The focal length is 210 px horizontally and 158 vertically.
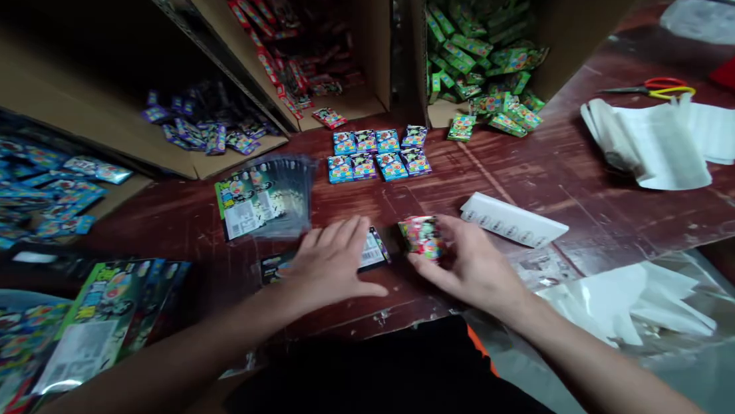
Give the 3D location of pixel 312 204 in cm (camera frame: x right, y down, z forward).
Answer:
(-10.6, -0.8, 42.3)

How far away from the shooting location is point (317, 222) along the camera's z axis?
0.40 meters

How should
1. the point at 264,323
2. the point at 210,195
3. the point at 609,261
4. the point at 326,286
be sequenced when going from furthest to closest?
the point at 210,195 → the point at 609,261 → the point at 326,286 → the point at 264,323

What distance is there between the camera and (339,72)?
0.56 meters

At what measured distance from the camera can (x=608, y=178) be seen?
35.6 cm

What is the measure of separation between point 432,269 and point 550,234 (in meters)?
0.21

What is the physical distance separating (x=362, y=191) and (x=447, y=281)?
26.1 centimetres

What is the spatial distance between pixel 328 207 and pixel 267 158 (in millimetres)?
220

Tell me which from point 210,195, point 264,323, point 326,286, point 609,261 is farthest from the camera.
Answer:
point 210,195

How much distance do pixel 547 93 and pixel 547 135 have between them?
109mm

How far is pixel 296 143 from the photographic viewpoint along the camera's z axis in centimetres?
50.2

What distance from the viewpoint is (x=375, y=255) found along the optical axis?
33.2cm

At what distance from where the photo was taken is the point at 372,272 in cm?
34.0

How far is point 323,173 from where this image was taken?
17.79 inches

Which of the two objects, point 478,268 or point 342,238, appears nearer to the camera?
point 478,268

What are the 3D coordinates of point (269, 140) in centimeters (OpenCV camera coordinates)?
(-21.5, -19.8, 48.9)

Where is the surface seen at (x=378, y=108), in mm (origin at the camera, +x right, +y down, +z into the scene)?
(30, -330, 521)

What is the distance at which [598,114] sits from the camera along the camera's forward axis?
1.281ft

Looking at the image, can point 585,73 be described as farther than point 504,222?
Yes

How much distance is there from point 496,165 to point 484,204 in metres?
0.15

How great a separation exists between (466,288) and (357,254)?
142 mm

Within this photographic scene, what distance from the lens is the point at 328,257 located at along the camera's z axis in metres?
0.28
